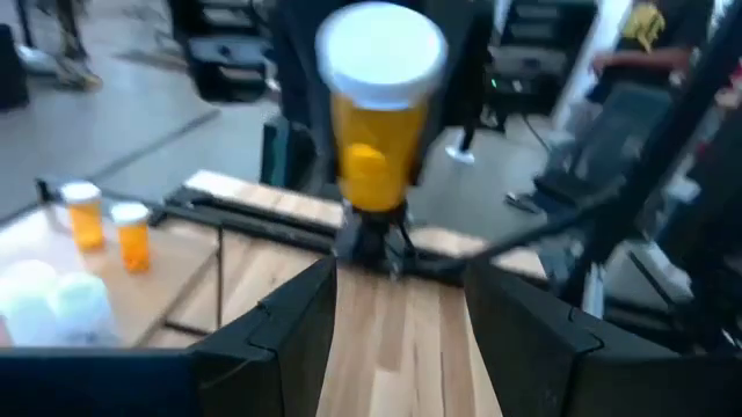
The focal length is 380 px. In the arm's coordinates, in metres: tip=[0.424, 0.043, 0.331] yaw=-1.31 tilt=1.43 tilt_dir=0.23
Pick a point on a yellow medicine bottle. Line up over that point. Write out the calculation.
Yellow medicine bottle: pixel (81, 192)
Spot straight below the gripper: below the image
Error right in the image ≈ -0.260 m
Error up in the image ≈ 0.223 m
Image right, in the arm's axes = (cos(yaw), sin(yaw)) = (cos(-1.31), sin(-1.31)) = (0.258, -0.966)
Image up, in the arm's axes = (-sin(yaw), cos(yaw)) = (0.966, 0.258)
Move = error right · image right + error up · image up = -0.260 · (0.258, -0.966) + 0.223 · (0.966, 0.258) = (0.148, 0.309) m
New position = tip + move = (0.424, 0.043) + (0.148, 0.309) = (0.572, 0.352) m
Distance to move = √(0.148² + 0.309²) = 0.343 m
Lined up before the move (within 0.02 m)? 0.343 ≥ 0.02, so no
